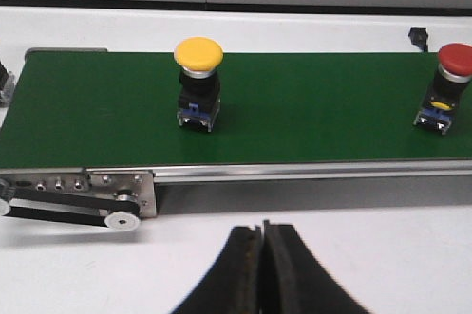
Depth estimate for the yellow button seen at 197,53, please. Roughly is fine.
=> about 36 centimeters
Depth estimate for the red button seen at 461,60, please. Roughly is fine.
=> about 38 centimeters
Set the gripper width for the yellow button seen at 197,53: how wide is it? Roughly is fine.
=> about 4 centimeters
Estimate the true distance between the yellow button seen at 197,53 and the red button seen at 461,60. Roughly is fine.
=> about 21 centimeters
